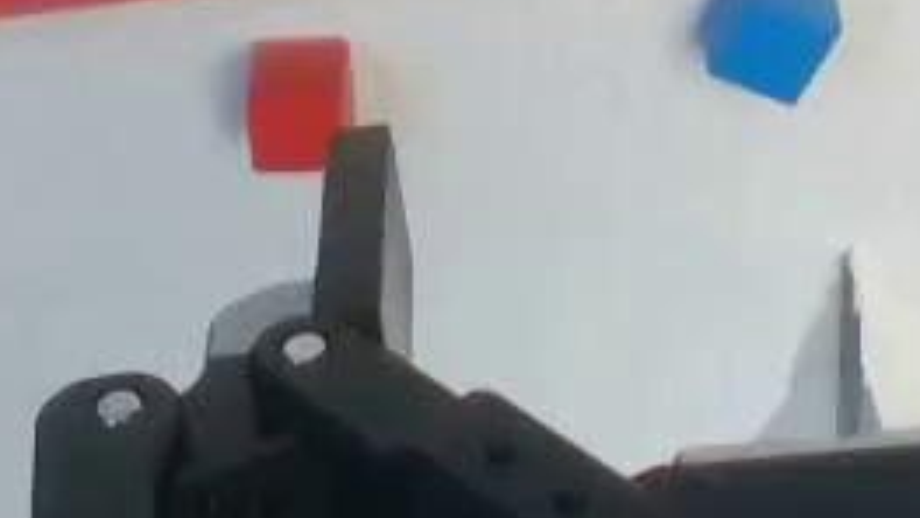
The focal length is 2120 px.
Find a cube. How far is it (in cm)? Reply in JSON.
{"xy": [302, 78], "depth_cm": 63.4}
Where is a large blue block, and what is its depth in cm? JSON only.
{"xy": [767, 29], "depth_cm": 60.6}
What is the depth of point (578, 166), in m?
0.677
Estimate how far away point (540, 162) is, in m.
0.676
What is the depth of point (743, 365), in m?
0.739
